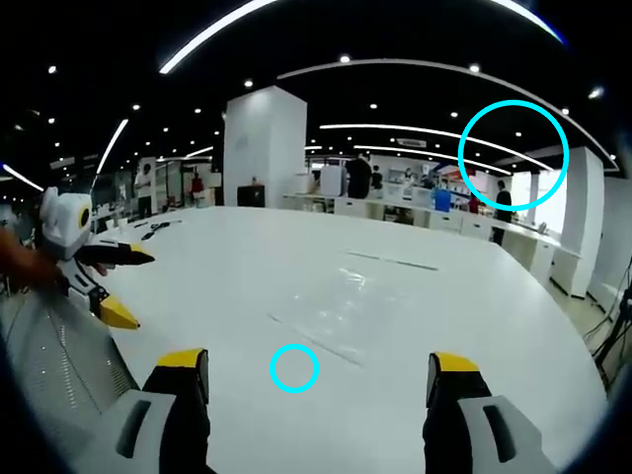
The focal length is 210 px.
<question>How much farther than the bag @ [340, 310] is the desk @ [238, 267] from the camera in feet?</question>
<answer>0.5 ft</answer>
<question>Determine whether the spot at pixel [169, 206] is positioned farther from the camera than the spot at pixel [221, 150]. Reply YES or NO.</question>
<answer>YES</answer>
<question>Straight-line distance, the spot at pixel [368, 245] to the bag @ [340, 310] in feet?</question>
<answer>1.3 ft</answer>
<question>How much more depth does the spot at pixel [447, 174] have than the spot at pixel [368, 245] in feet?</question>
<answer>14.4 ft</answer>
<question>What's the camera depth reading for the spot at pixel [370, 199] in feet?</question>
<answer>8.0 ft</answer>
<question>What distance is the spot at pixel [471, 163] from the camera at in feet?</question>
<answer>15.6 ft</answer>
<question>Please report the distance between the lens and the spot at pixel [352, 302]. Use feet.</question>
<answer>1.2 ft</answer>
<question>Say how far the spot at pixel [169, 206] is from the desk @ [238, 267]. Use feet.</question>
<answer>19.9 ft</answer>
